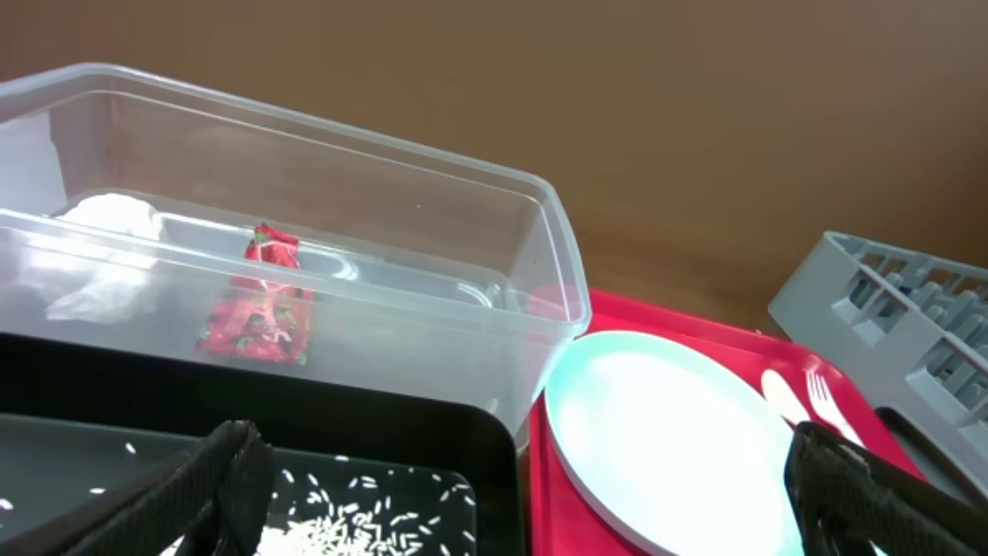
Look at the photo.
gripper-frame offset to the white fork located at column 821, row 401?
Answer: right by 9.4 inches, down by 8.9 inches, forward by 10.8 inches
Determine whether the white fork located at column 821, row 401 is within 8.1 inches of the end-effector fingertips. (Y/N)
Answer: N
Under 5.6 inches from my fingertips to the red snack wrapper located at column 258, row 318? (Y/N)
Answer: N
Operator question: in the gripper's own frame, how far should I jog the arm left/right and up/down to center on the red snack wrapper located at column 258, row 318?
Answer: left by 4.8 inches, down by 2.2 inches
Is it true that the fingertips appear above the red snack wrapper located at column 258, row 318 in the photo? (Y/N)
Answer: N
